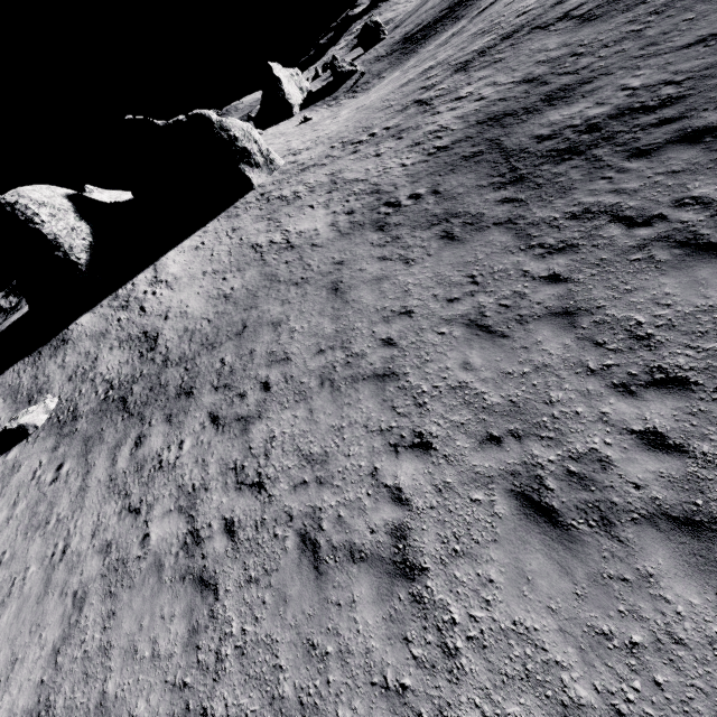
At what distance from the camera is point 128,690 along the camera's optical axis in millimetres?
6660

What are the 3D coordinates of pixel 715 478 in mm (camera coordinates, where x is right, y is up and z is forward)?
(4561, -1539, 4582)

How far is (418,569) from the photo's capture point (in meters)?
5.67

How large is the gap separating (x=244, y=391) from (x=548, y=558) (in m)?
9.04

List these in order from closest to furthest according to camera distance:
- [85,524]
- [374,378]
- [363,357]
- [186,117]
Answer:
1. [374,378]
2. [363,357]
3. [85,524]
4. [186,117]

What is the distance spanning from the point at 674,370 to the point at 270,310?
11920mm

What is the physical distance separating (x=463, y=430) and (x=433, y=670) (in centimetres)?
360

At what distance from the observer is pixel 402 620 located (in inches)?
210

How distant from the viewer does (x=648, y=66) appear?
37.0 ft

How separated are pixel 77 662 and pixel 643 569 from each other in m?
10.6

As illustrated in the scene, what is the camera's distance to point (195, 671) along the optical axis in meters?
6.33

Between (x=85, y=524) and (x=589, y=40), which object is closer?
(x=85, y=524)

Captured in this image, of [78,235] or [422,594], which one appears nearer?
[422,594]

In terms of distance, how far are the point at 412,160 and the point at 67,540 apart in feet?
62.6

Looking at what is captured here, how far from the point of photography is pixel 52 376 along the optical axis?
18359 mm

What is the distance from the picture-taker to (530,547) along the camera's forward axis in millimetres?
5129

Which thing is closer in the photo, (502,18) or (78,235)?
(78,235)

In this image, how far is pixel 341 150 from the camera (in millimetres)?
23562

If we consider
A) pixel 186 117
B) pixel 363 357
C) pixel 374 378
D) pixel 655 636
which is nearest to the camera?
pixel 655 636

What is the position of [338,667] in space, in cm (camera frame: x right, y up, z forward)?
(-29, -460, 535)

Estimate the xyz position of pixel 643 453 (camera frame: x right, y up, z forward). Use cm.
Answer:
(409, -136, 515)

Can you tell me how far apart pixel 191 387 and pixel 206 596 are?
24.7 feet

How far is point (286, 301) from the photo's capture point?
1375cm
